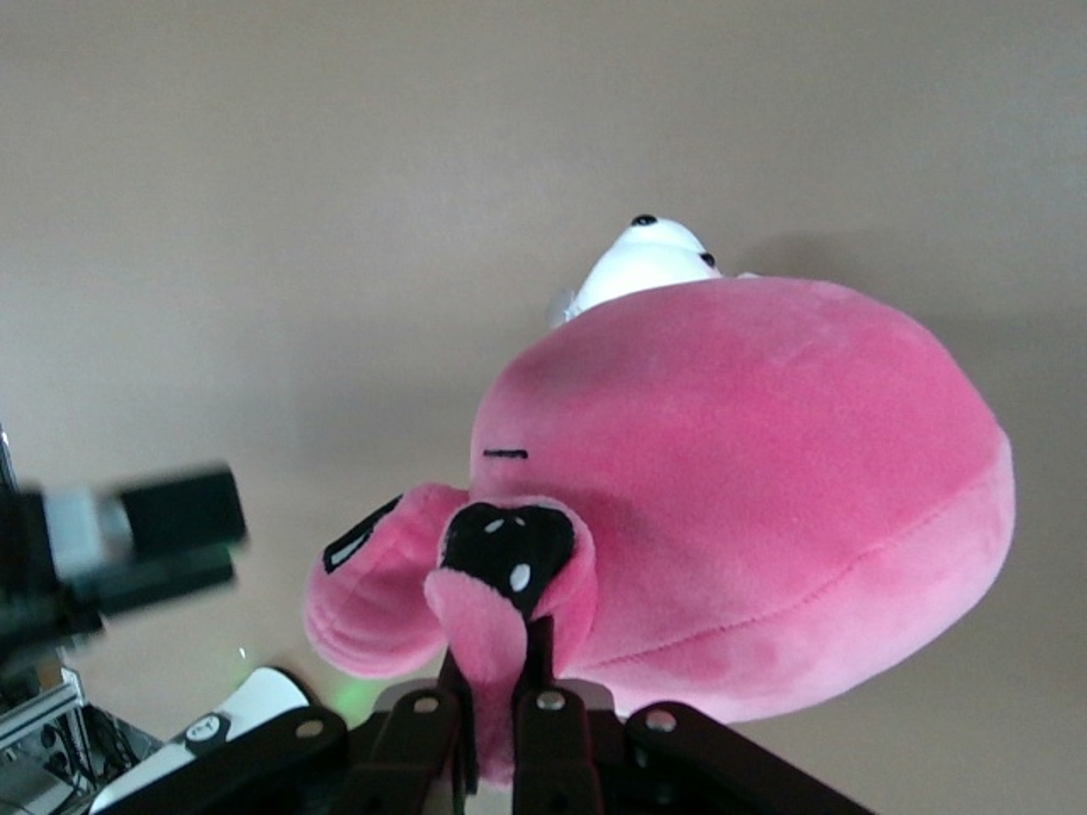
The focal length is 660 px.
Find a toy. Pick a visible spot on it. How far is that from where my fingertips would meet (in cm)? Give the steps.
Where the fingertips would meet: at (504, 649), depth ~ 16.4 cm
Toy: at (744, 484), depth ~ 16.3 cm
Forward = object depth - fingertip depth = 16.3 - 16.4 = -0.1 cm
Right of the fingertips ~ 6.0 cm
Down from the fingertips ~ -4.1 cm
Total distance = sqrt(forward**2 + right**2 + down**2) = sqrt((-0.1)**2 + 6.0**2 + (-4.1)**2) = 7.3 cm
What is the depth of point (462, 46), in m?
0.56
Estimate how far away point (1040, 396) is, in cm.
42.0
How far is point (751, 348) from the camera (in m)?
0.18
